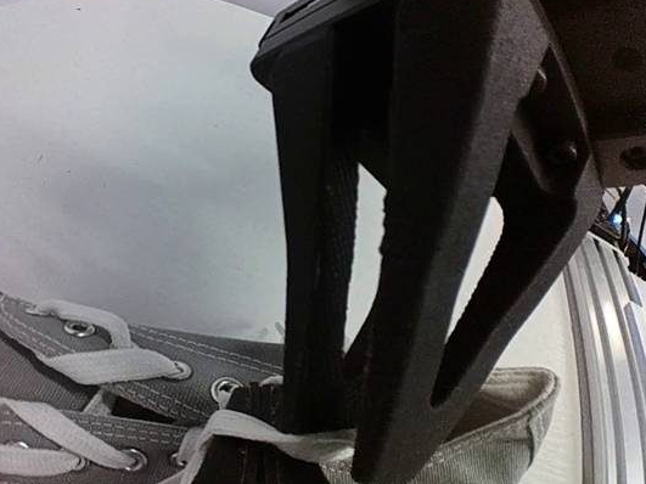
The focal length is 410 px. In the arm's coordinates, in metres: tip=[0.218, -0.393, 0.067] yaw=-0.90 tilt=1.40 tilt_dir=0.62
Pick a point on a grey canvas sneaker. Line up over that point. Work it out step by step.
Grey canvas sneaker: at (11, 392)
Going straight down, the gripper lands at: (265, 399)
Error right in the image: about -0.069 m
Error up in the image: about -0.004 m
Image right, in the arm's axes = (cos(yaw), sin(yaw)) = (cos(-0.90), sin(-0.90)) = (0.622, -0.783)
Image up, in the arm's axes = (-sin(yaw), cos(yaw)) = (0.783, 0.622)
Move = error right * image right + error up * image up = -0.069 * (0.622, -0.783) + (-0.004) * (0.783, 0.622) = (-0.046, 0.052) m
Goal = tip + move = (0.218, -0.393) + (-0.046, 0.052) = (0.172, -0.341) m
Distance to move = sqrt((-0.046)^2 + 0.052^2) = 0.069 m
Lined up to begin with (within 0.02 m)? 0.069 >= 0.02, so no
